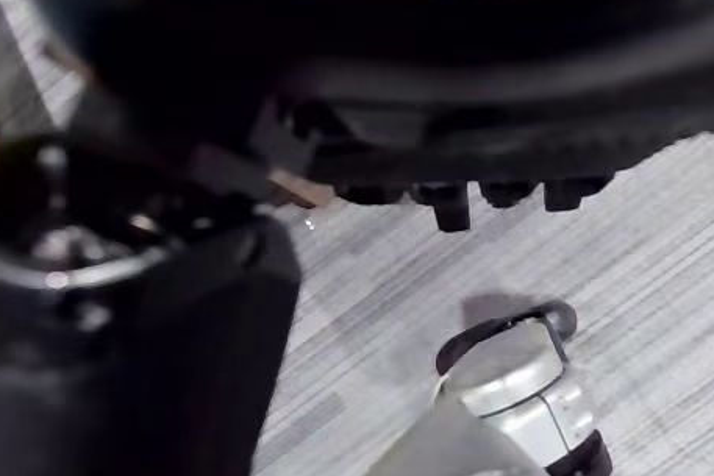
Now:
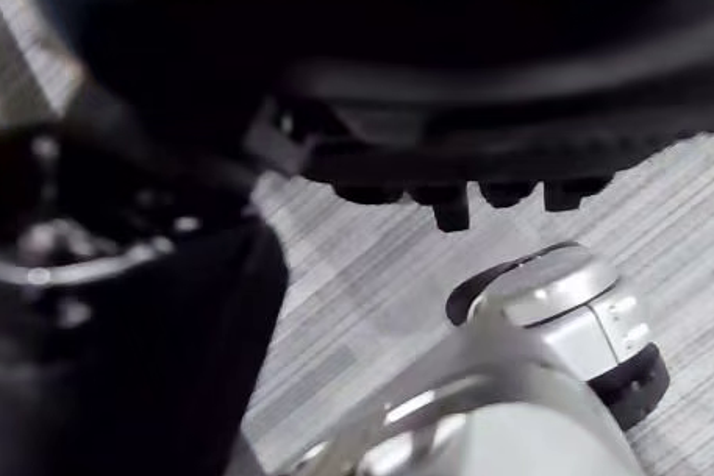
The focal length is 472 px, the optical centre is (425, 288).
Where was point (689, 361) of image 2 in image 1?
[671, 425]
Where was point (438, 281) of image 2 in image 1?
[429, 333]
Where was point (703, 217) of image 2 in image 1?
[686, 285]
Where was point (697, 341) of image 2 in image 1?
[679, 405]
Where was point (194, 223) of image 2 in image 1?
on the gripper
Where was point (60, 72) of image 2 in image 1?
hidden
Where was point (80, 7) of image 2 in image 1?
on the gripper
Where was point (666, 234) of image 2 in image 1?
[650, 300]
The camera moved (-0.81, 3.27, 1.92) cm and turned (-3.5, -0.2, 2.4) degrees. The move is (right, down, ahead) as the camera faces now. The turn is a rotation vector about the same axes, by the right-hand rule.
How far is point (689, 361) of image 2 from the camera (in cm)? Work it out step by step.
Match in image 1: (671, 425)
Lens distortion: small
With the camera's turn undone = (671, 425) rotated by (3.5, 0.2, -2.4) degrees = (674, 384)
Disparity in y = 384 - 361 = 23 px
Pixels from centre = 384 - 288 = 96 px
Depth = (focal length * move down - pixels from centre * move ahead) / disparity = (472 * 3.27 - 96 * 1.92) / 23 = (1543.44 - 184.32) / 23 = 1359.12 / 23 = 59.1 cm
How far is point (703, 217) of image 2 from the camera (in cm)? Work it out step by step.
Match in image 1: (686, 285)
Lens distortion: small
With the camera's turn undone = (686, 285) rotated by (3.5, 0.2, -2.4) degrees = (688, 245)
Disparity in y = 245 - 217 = 28 px
Pixels from centre = 245 - 288 = -43 px
Depth = (focal length * move down - pixels from centre * move ahead) / disparity = (472 * 3.27 - (-43) * 1.92) / 28 = (1543.44 - (-82.56)) / 28 = 1626 / 28 = 58.1 cm
